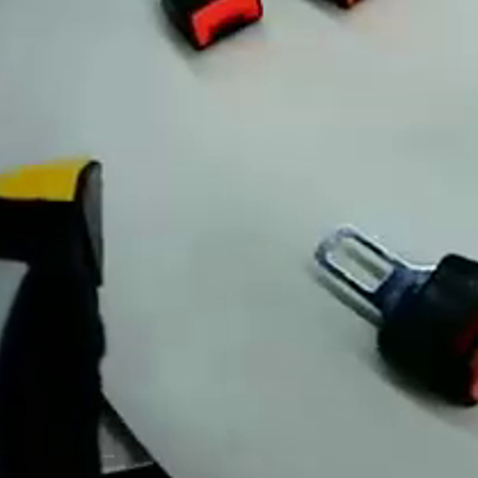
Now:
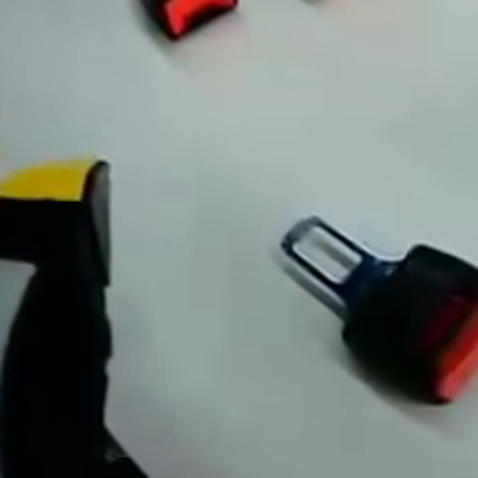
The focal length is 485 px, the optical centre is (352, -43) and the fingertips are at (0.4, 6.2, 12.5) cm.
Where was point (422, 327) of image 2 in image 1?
[456, 333]
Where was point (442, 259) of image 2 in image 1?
[472, 267]
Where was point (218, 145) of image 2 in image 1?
[246, 156]
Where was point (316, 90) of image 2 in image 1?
[342, 102]
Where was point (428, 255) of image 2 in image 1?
[459, 263]
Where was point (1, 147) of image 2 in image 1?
[20, 153]
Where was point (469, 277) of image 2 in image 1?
out of view
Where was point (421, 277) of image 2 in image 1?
[453, 285]
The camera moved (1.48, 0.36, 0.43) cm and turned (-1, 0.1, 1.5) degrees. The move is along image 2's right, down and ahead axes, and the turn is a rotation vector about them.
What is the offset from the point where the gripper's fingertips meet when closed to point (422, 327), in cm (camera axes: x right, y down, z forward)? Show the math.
Same point in image 1: (456, 333)
Lens distortion: too large to triangulate
Depth: about 12.0 cm
Right of the camera: about 2.2 cm
Down from the camera: about 11.8 cm
From the fingertips = (right, down, depth) - fingertips = (2.2, 11.8, 12.0) - (0.4, 6.2, 12.5) = (1.8, 5.6, -0.5) cm
Between the fingers? no
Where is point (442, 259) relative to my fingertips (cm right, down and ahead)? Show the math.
Same point in image 1: (472, 267)
Lens distortion: too large to triangulate
Depth: about 14.2 cm
Right of the camera: about 3.1 cm
Down from the camera: about 10.5 cm
From the fingertips = (right, down, depth) - fingertips = (3.1, 10.5, 14.2) - (0.4, 6.2, 12.5) = (2.7, 4.3, 1.7) cm
Between the fingers? no
